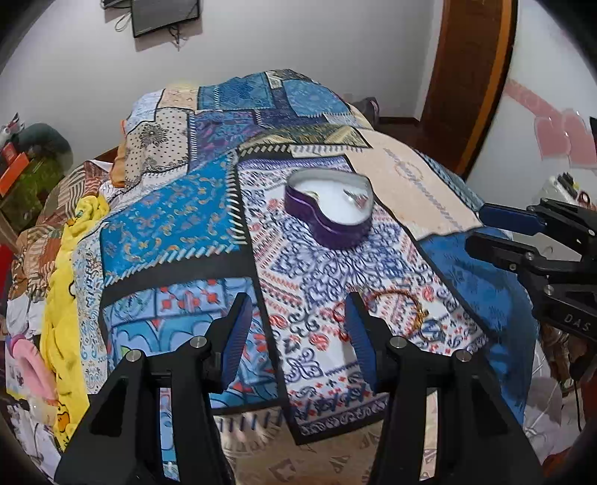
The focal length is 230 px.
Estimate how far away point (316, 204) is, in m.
0.215
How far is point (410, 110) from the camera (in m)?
1.820
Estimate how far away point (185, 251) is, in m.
0.210
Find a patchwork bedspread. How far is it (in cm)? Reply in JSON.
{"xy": [179, 212], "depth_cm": 26.2}
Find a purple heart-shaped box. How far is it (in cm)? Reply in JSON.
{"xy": [328, 220], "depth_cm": 20.4}
